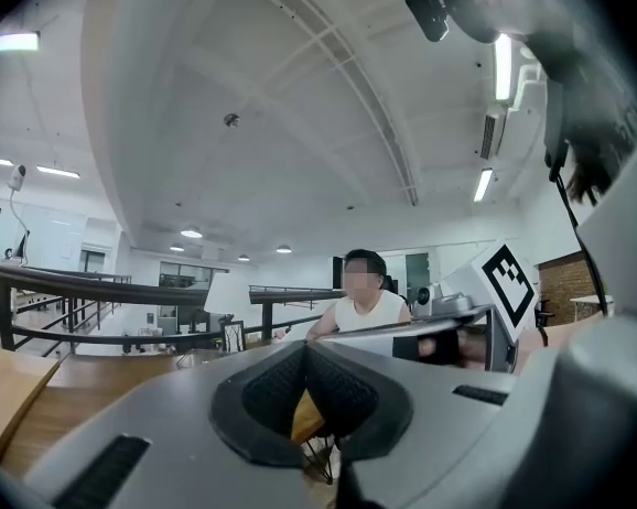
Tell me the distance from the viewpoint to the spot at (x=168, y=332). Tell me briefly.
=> I'd estimate 418 centimeters.
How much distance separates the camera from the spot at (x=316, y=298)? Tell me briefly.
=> I'd say 136 centimeters.
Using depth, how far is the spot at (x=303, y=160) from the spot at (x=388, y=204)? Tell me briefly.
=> About 248 centimeters.
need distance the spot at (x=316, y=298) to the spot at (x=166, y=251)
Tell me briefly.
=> roughly 640 centimeters
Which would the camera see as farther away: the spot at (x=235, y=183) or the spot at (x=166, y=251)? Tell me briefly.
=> The more distant is the spot at (x=166, y=251).
